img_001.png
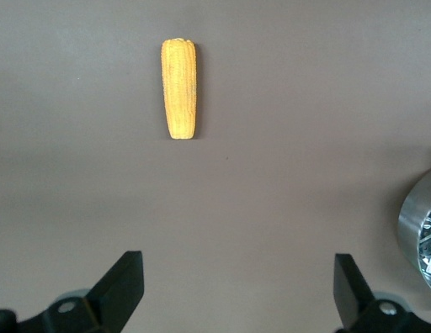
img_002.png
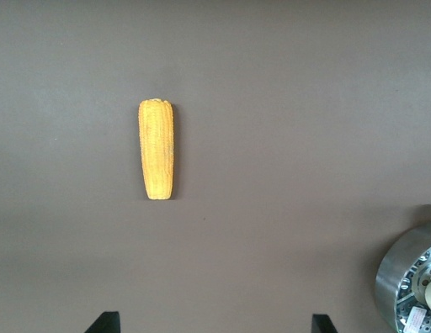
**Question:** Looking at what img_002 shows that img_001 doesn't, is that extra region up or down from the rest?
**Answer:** up

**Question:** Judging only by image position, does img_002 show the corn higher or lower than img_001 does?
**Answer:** lower

